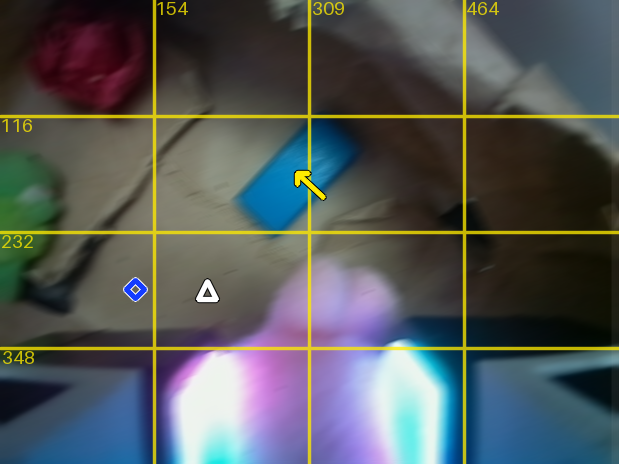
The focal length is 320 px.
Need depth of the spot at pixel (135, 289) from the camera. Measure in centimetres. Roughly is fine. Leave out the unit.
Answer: 19
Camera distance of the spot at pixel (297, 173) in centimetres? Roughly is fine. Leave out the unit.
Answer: 18
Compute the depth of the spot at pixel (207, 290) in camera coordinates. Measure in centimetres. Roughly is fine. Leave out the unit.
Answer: 19
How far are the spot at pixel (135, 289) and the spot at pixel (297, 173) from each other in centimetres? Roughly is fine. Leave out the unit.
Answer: 12
